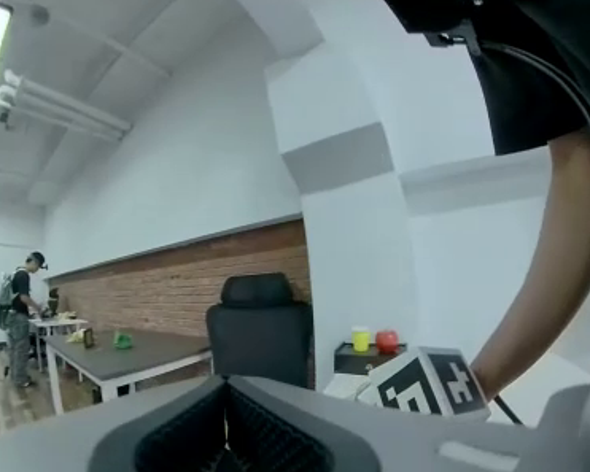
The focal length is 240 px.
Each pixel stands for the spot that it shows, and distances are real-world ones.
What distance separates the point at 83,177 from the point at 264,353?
334.1cm

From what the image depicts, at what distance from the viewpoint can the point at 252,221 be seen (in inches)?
50.67

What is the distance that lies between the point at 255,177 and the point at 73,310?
3446 millimetres

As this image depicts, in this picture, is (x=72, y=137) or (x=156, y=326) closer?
(x=156, y=326)

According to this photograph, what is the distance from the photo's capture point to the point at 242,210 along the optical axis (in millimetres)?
1323

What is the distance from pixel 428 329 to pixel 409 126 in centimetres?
87.0

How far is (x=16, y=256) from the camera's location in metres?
2.667

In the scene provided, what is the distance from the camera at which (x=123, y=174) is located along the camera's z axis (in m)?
1.945

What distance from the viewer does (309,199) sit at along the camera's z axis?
3.674ft

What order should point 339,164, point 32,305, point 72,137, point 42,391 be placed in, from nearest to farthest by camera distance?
point 339,164 → point 42,391 → point 32,305 → point 72,137

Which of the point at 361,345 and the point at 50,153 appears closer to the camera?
the point at 361,345

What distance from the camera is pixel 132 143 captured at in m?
1.951

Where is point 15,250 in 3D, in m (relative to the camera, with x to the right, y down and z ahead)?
(-5.276, 0.142, 2.654)

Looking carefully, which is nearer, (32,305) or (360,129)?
(360,129)

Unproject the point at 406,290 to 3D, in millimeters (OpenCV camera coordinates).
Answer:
(425, 194, 911)

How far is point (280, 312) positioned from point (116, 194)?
6.624ft

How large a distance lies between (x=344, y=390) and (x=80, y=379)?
10.134 feet

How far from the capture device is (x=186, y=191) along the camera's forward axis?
1.524 meters

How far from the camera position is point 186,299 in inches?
62.11

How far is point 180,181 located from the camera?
156.7 cm

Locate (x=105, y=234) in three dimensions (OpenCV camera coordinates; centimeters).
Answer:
(-189.2, -5.3, 196.0)

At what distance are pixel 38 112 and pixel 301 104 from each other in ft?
8.138

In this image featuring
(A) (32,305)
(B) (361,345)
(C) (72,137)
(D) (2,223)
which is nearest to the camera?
(B) (361,345)
